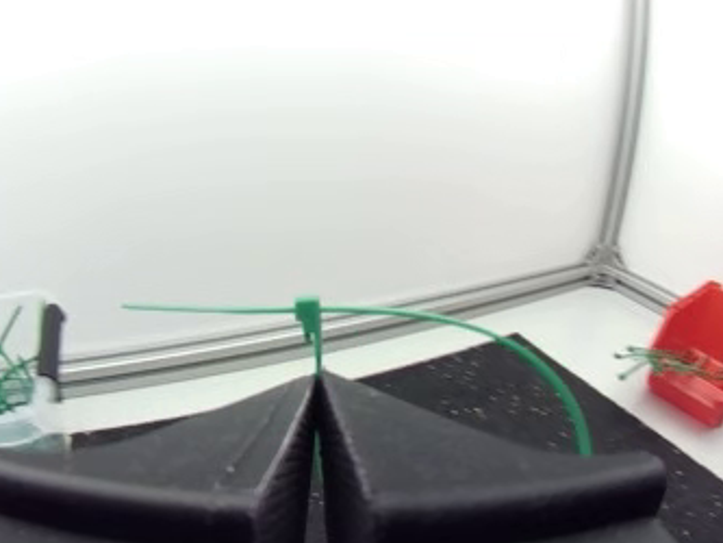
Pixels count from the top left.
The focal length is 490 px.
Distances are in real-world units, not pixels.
- straight-line distance the spot at pixel [70, 342] to the spot at pixel [116, 259]: 4.9 inches
- the spot at pixel [292, 5] range from camera: 19.6 inches
- depth to the spot at pixel [619, 192]: 34.7 inches
- the spot at pixel [313, 27] z-depth: 20.5 inches
- the spot at pixel [116, 259] z-depth: 20.2 inches
- the spot at pixel [426, 294] depth: 30.0 inches
- real distance the spot at pixel [292, 5] to the spot at pixel [574, 61]: 20.4 inches
